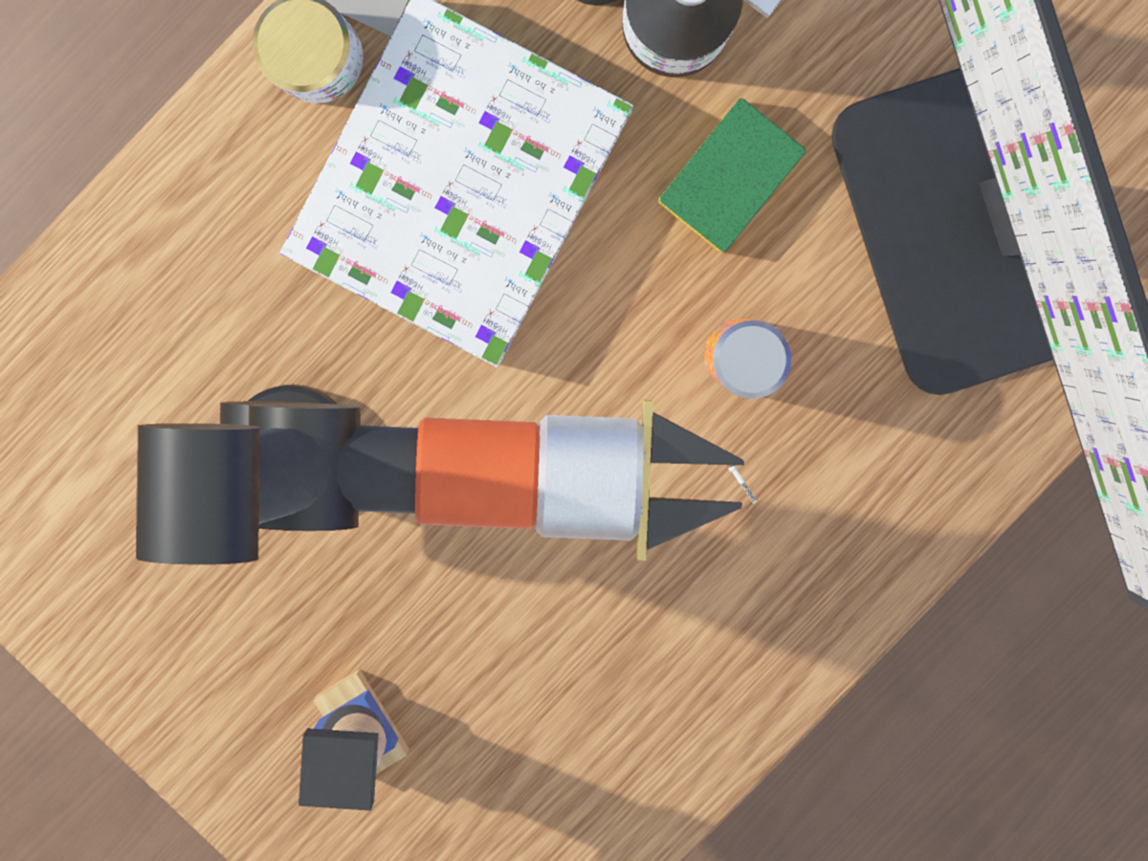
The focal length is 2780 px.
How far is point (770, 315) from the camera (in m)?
2.007
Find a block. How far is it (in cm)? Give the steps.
Location: (338, 769)
Opposite edges: (336, 807), (341, 730)
Apparent size = √((341 - 336)² + (807 - 730)²) = 77 px
Physical size ≈ 5.0 cm
Depth = focal length · physical size / apparent size = 2780 · 5.0 / 77 = 180.5 cm
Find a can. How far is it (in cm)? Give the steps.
Location: (748, 357)
Opposite edges: (738, 395), (757, 320)
Apparent size = √((757 - 738)² + (395 - 320)²) = 77 px
Physical size ≈ 5.2 cm
Depth = focal length · physical size / apparent size = 2780 · 5.2 / 77 = 187.7 cm
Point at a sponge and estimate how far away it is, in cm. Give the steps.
Location: (732, 175)
Opposite edges: (689, 228), (773, 123)
Apparent size = √((773 - 689)² + (228 - 123)²) = 134 px
Physical size ≈ 9.4 cm
Depth = focal length · physical size / apparent size = 2780 · 9.4 / 134 = 195.0 cm
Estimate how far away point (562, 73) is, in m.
1.937
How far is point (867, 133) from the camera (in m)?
1.990
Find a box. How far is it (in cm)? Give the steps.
Location: (456, 179)
Opposite edges: (388, 309), (524, 49)
Apparent size = √((524 - 388)² + (309 - 49)²) = 293 px
Physical size ≈ 20.4 cm
Depth = focal length · physical size / apparent size = 2780 · 20.4 / 293 = 193.6 cm
